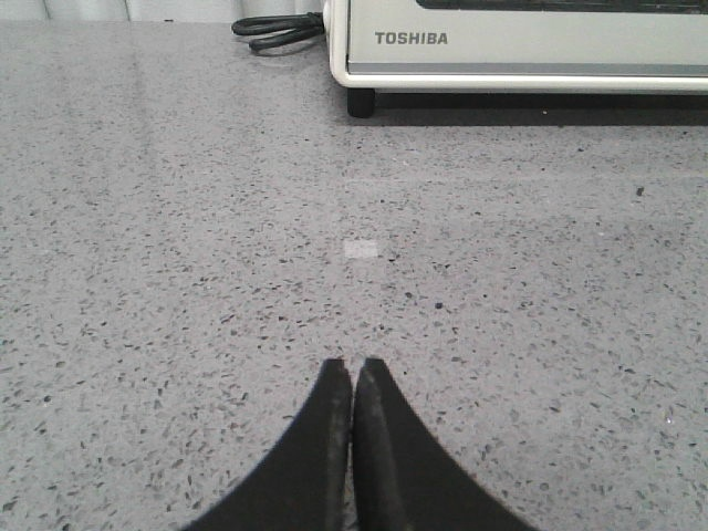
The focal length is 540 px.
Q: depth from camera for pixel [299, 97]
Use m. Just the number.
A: 0.376
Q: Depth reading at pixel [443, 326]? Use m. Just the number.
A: 0.193
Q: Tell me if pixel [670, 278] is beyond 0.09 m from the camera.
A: yes
